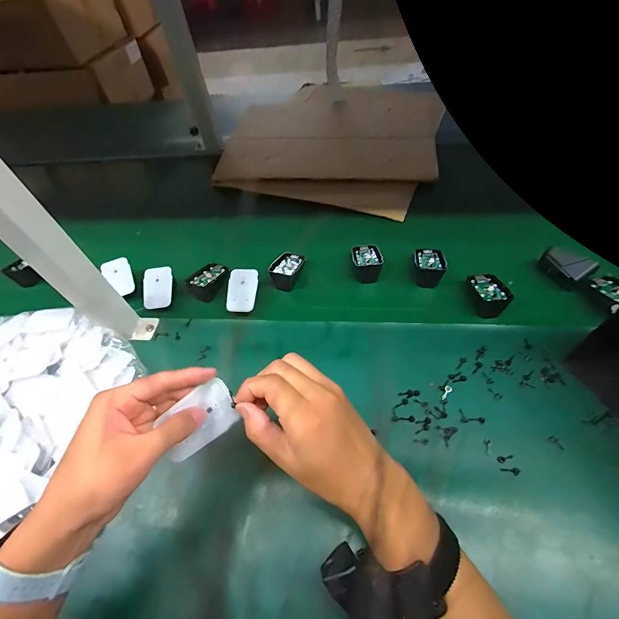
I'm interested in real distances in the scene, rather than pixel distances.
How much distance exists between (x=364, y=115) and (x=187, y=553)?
0.93 m

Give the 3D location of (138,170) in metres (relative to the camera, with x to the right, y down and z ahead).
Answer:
(-0.483, -0.391, 0.932)

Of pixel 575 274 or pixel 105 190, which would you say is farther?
pixel 105 190

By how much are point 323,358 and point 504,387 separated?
0.750 ft

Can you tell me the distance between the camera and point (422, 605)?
9.33 inches

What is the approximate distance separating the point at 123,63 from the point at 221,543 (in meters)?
1.78

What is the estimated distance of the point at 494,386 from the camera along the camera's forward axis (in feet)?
1.34

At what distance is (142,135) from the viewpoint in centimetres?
89.5

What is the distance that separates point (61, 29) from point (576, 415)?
1.82 meters

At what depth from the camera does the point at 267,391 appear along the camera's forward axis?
25.6cm

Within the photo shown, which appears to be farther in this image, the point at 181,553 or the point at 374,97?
the point at 374,97

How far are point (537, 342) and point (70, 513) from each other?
1.694 feet

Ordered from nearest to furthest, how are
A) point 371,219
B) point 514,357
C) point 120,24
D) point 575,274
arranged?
1. point 514,357
2. point 575,274
3. point 371,219
4. point 120,24

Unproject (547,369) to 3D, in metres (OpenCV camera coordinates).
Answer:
(0.298, 0.075, 0.414)

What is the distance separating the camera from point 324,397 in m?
0.25

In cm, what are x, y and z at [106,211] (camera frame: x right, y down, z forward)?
(-59.0, -28.6, 96.2)

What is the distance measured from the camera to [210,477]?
0.39 m

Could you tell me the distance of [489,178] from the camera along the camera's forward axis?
71.0cm

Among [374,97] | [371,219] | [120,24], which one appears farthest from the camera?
[120,24]

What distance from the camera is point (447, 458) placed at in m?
0.37

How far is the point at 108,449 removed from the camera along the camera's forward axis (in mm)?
245

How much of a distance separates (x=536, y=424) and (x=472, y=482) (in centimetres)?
10.7
